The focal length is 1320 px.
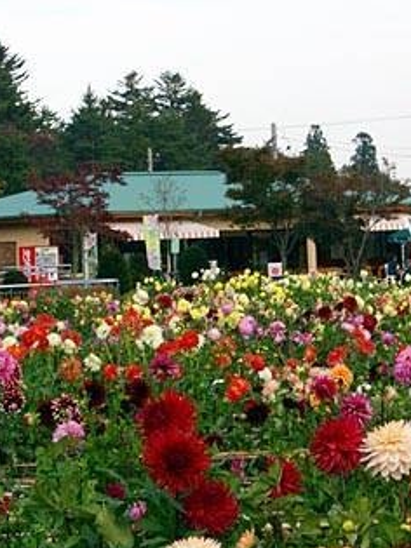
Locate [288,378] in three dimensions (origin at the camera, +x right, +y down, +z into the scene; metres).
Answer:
(0.31, 0.39, 4.92)

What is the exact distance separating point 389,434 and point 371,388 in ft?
8.91

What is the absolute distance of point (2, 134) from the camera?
185ft

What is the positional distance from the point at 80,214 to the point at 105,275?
5375 millimetres

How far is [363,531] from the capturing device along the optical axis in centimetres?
236

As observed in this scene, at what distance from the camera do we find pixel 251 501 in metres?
2.77

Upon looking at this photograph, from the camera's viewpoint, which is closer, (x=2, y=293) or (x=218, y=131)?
(x=2, y=293)

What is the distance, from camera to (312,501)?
9.74ft

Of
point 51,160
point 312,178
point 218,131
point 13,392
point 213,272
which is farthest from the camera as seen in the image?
point 218,131

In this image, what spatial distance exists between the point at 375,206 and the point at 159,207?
21.7 ft

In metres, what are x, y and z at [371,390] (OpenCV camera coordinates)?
(0.60, 0.42, 4.74)

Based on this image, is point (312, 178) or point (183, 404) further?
point (312, 178)

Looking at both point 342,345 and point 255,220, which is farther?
point 255,220

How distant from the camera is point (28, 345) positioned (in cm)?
573

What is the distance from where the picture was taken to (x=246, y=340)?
695 cm

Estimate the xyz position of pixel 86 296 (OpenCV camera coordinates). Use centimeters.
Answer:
(-129, 25, 1427)

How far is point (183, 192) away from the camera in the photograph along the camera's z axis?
4064 centimetres

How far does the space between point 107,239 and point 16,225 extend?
5584mm

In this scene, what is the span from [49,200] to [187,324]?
87.5 ft

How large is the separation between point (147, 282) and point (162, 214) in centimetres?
2392

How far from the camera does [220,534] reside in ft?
7.81

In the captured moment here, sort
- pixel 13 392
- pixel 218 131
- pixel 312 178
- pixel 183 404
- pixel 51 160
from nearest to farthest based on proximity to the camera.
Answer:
pixel 183 404 → pixel 13 392 → pixel 312 178 → pixel 51 160 → pixel 218 131

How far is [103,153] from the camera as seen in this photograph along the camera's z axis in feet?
205
